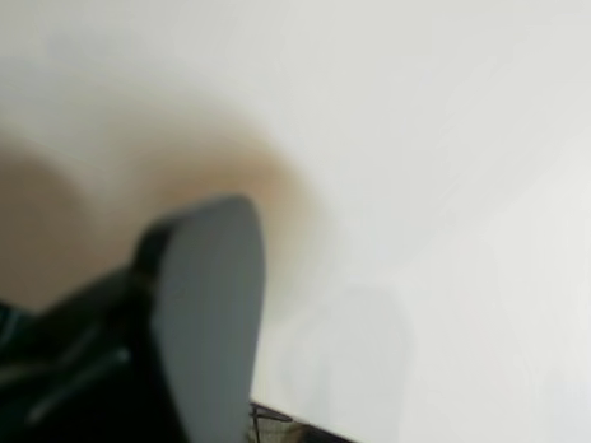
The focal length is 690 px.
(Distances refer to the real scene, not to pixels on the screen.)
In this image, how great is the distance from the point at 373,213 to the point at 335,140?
0.023m

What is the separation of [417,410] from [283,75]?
0.102 metres

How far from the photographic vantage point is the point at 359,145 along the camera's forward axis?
0.199m

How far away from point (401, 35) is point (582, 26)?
0.171 feet

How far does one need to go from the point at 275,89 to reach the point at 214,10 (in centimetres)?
2.8

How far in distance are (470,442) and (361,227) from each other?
0.069 m

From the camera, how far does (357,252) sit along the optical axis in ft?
0.645

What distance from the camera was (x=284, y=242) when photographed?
0.200 meters

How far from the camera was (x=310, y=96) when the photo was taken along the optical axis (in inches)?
7.99

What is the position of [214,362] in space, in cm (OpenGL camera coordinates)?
(-1.1, -2.0, -9.9)

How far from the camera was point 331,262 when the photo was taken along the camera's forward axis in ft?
0.649

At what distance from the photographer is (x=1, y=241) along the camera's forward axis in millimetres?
212

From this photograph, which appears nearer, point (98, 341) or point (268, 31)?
point (98, 341)

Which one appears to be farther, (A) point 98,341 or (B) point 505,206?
(B) point 505,206

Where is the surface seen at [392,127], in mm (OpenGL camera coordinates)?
(28, 27, -198)

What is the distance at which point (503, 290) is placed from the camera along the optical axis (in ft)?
0.618

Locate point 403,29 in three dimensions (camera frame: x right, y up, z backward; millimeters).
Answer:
(31, 55, -200)

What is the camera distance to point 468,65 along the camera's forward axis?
19.6cm

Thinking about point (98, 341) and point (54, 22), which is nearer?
point (98, 341)

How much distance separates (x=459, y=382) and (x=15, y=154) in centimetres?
13.9

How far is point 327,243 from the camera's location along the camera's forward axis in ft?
0.651
